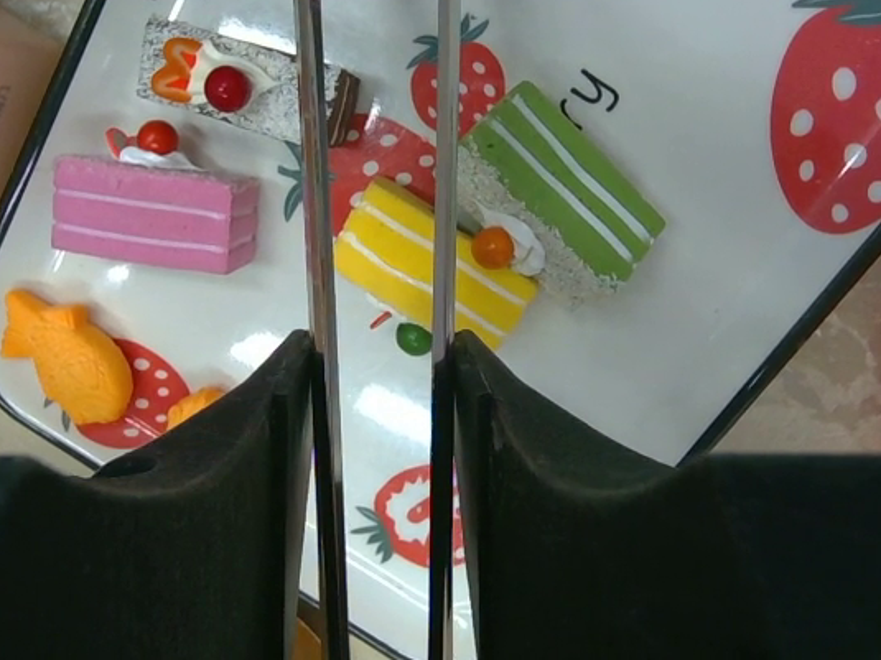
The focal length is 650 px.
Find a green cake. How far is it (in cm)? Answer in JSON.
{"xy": [529, 167], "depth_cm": 19.2}
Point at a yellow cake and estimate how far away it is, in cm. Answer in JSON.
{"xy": [382, 249], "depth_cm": 21.1}
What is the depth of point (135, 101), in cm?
23.9
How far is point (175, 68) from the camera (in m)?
0.193
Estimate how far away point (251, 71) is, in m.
0.194
